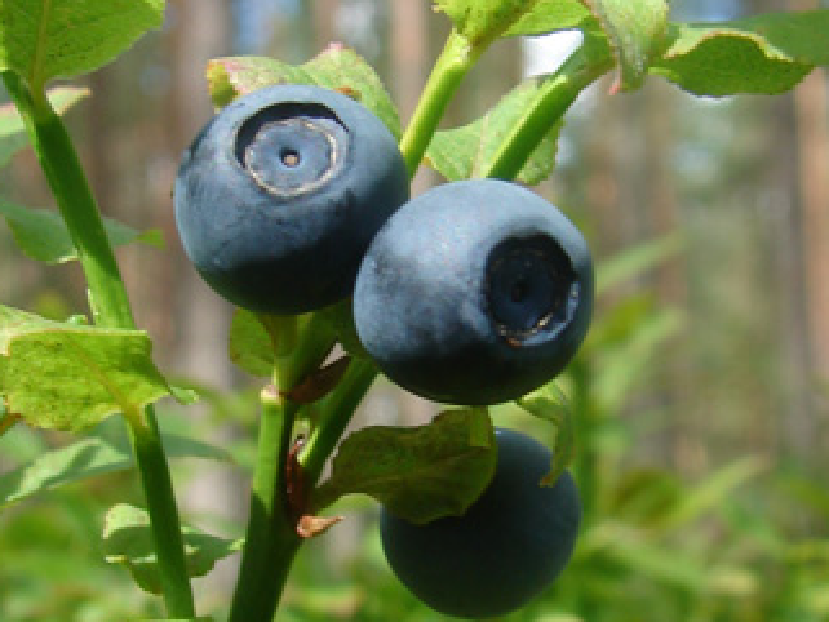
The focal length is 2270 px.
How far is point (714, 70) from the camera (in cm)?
8.2
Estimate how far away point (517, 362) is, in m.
0.07
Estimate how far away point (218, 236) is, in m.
0.07
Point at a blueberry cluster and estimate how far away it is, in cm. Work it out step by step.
Pixel: (411, 308)
Opposite edges: (256, 91), (566, 561)
Size in the image = √((566 − 256)² + (561 − 91)²) = 563 px
True size ≈ 1.9 cm
Distance from the camera = focal length × true size ÷ size in the image = 2270 × 1.9 ÷ 563 = 7.7 cm
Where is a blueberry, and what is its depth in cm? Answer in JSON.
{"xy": [473, 292], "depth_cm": 7.3}
